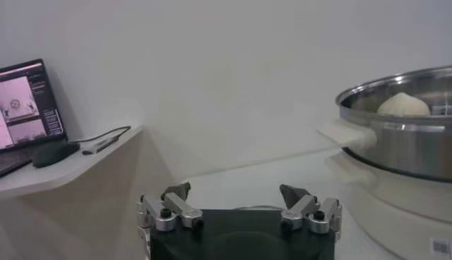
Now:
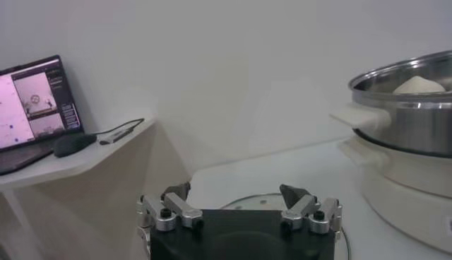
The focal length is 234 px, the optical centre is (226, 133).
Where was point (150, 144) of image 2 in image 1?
[136, 152]
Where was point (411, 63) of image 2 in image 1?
[396, 79]
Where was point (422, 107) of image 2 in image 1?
[406, 129]
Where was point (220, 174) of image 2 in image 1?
[208, 184]
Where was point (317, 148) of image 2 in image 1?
[305, 158]
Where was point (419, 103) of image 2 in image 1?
[404, 125]
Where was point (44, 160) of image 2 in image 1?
[22, 170]
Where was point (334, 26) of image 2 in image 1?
[322, 38]
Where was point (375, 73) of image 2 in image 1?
[361, 88]
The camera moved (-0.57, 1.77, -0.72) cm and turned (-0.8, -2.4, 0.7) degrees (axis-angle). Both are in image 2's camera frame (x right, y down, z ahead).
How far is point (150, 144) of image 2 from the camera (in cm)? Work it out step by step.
In image 1: (136, 152)
Lens distortion: small
With the camera's turn undone = (136, 152) rotated by (0.8, 2.4, -0.7) degrees = (147, 149)
Shift in y = 149 − 144 = 5 px, too small to triangulate
Estimated depth ≈ 77.9 cm
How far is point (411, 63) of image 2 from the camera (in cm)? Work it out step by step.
In image 1: (396, 79)
Lens distortion: small
With the camera's turn undone = (396, 79) rotated by (0.8, 2.4, -0.7) degrees = (411, 72)
Shift in y = 72 − 63 = 9 px, too small to triangulate
Estimated depth ≈ 42.5 cm
